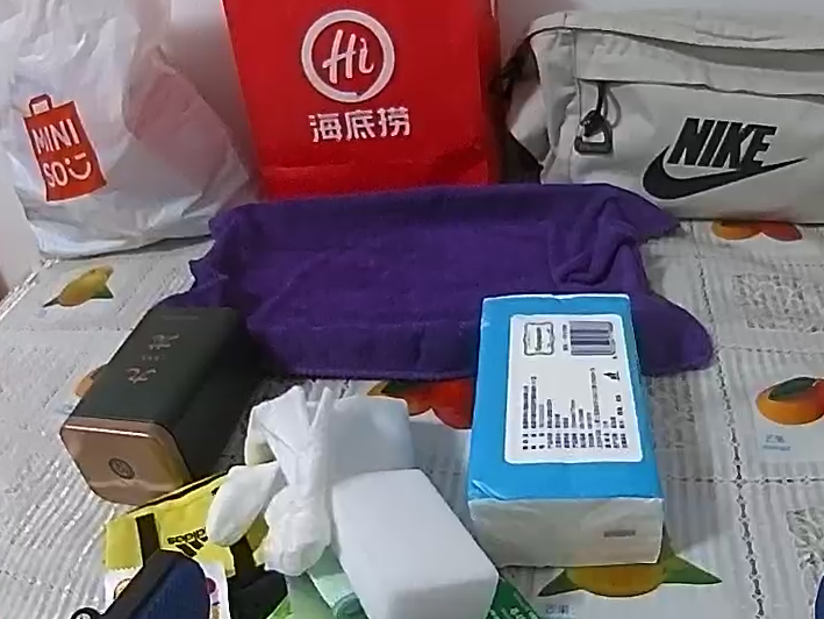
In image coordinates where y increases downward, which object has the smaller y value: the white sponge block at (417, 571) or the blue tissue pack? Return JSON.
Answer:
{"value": "the blue tissue pack"}
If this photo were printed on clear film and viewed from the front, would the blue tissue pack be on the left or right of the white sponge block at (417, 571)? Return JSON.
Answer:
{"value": "right"}
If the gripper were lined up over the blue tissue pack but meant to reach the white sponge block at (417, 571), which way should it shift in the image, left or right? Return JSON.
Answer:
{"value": "left"}
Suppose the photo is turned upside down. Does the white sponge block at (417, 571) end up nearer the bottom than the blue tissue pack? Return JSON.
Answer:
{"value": "no"}
